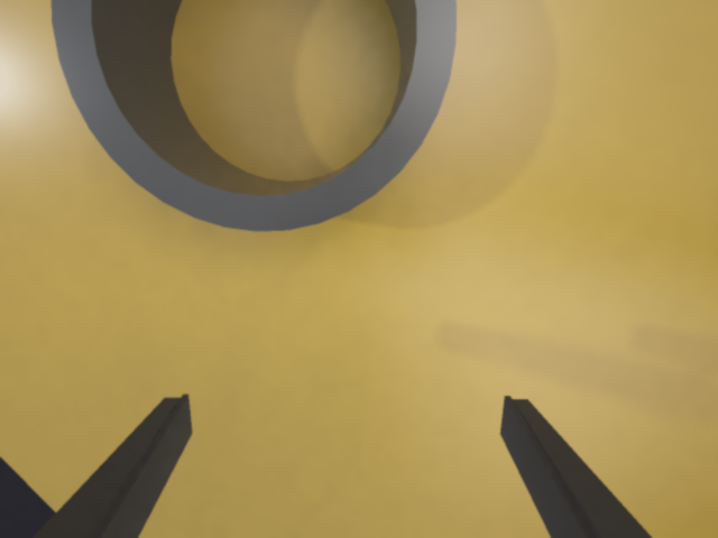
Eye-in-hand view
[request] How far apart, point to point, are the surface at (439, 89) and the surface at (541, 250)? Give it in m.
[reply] 0.084 m
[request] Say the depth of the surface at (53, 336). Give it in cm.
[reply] 18.2 cm
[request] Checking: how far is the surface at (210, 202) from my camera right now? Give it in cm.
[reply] 12.1 cm
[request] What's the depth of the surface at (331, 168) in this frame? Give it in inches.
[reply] 6.5 in
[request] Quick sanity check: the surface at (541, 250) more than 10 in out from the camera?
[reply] no
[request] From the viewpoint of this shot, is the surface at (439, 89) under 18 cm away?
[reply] yes
